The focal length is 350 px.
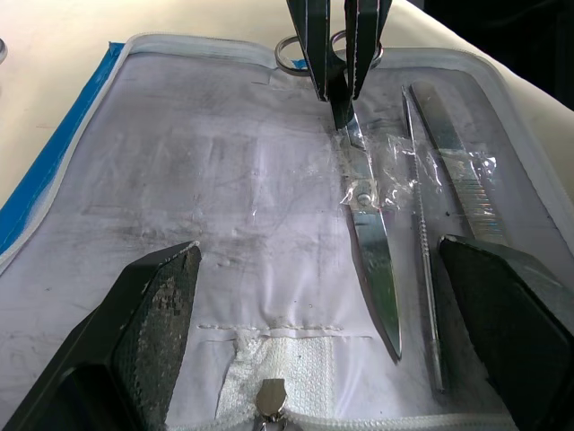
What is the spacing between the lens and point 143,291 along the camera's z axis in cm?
6.7

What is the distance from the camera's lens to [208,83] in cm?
16.4

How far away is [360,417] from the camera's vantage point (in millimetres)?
74

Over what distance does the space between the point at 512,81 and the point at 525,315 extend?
150 millimetres

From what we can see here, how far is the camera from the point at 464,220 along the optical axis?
109 millimetres

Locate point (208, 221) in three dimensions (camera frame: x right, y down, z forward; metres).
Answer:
(-0.025, 0.002, 0.110)

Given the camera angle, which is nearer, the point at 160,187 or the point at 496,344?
the point at 496,344

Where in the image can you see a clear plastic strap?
[377, 180]

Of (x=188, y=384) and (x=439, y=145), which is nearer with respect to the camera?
(x=188, y=384)

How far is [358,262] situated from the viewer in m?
0.100

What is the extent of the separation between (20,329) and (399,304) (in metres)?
0.095

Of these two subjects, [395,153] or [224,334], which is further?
[395,153]

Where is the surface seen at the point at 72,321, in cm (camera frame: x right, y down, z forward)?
(-5.4, 2.7, 8.8)

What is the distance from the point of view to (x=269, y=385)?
0.078 meters

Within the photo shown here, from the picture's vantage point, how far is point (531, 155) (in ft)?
0.422

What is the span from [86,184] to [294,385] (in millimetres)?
96

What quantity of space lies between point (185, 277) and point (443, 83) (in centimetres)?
14.5

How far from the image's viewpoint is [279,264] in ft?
0.328
